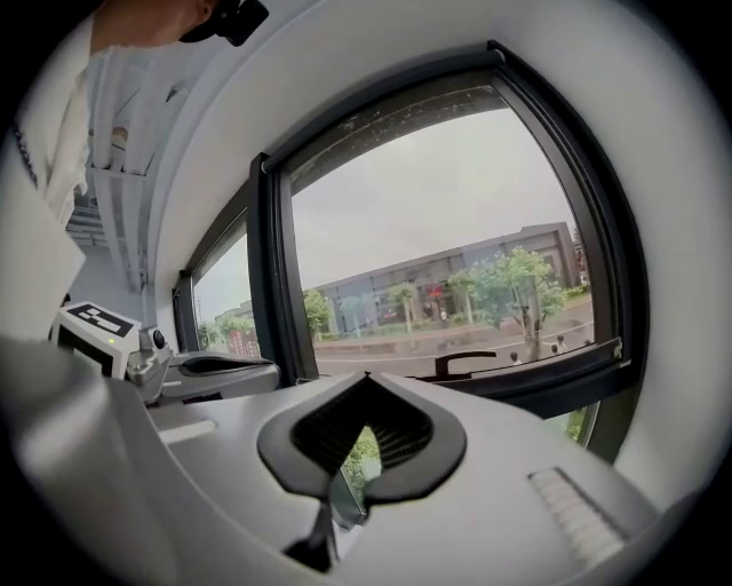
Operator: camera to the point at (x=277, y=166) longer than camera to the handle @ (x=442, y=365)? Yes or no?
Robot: Yes.
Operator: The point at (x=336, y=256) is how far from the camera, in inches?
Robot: 17.7
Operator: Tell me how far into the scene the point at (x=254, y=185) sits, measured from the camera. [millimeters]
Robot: 499
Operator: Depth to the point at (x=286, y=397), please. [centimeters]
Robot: 6.7
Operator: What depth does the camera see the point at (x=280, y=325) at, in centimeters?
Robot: 46.2
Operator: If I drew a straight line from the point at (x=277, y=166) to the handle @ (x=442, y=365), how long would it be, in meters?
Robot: 0.757
